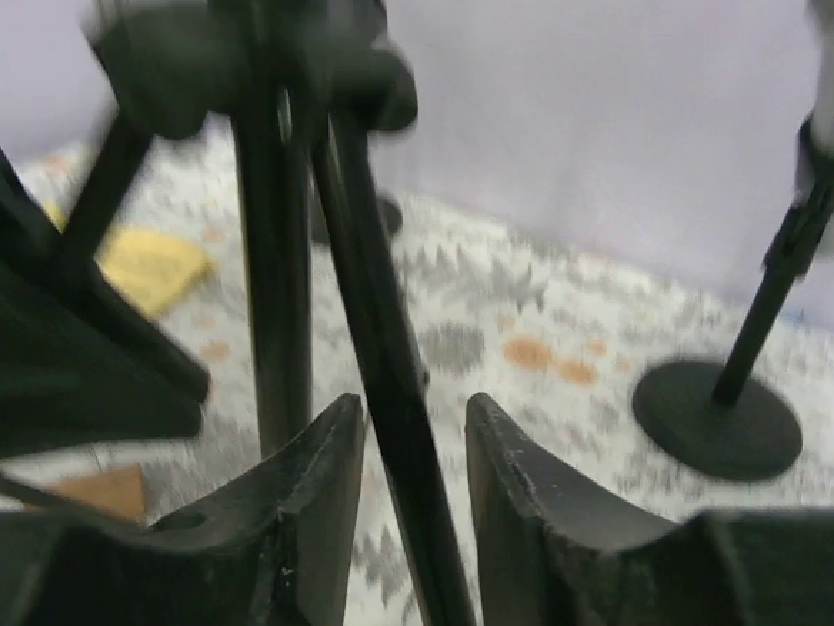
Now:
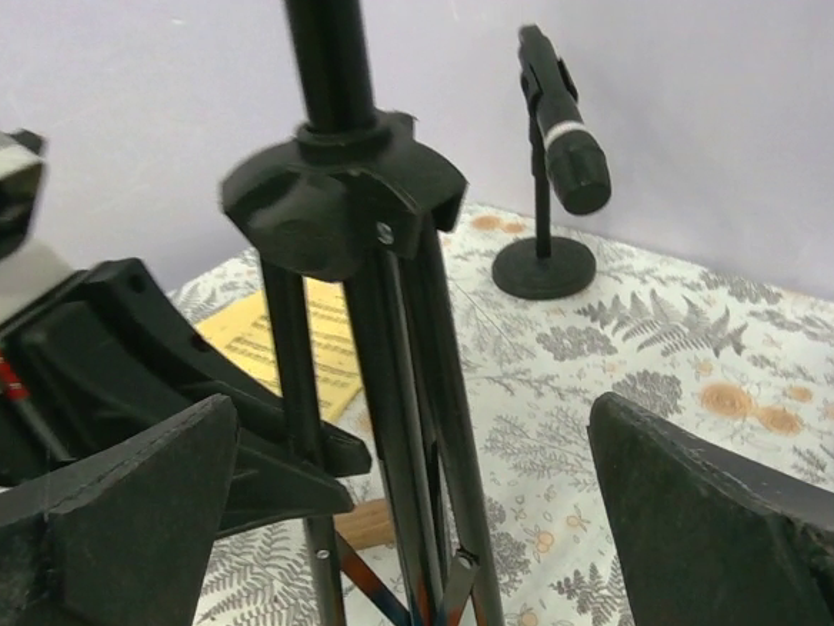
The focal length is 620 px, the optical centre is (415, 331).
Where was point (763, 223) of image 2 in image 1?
[565, 183]
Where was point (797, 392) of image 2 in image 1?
[593, 346]
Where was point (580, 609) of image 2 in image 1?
[369, 577]
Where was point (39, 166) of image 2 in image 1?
moved
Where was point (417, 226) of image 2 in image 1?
moved
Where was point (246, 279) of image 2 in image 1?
out of view
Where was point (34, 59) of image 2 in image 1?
out of view
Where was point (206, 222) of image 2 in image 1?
out of view
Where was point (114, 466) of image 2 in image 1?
on the gripper
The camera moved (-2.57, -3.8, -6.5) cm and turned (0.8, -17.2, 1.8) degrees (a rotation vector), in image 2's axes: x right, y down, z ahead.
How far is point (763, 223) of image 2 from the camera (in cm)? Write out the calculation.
In image 1: (565, 183)
Lens distortion: small
Corrected for the turn = (565, 183) rotated by (-0.8, 17.2, -1.8) degrees = (778, 165)
Disparity in y = 165 - 223 = -58 px
Pixels from centre = 165 - 331 = -166 px
Depth = (focal length * move down - pixels from centre * move ahead) / disparity = (620 * (-3.8) - (-166) * (-6.5)) / (-58) = (-2356 - 1079) / (-58) = -3435 / (-58) = 59.2 cm
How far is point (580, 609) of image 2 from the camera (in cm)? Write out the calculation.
In image 1: (369, 577)
Lens distortion: small
Corrected for the turn = (369, 577) rotated by (-0.8, 17.2, -1.8) degrees = (566, 592)
Disparity in y = 592 - 609 = -17 px
Pixels from centre = 592 - 331 = 261 px
Depth = (focal length * move down - pixels from centre * move ahead) / disparity = (620 * (-3.8) - 261 * (-6.5)) / (-17) = (-2356 - (-1696.5)) / (-17) = -659.5 / (-17) = 38.8 cm
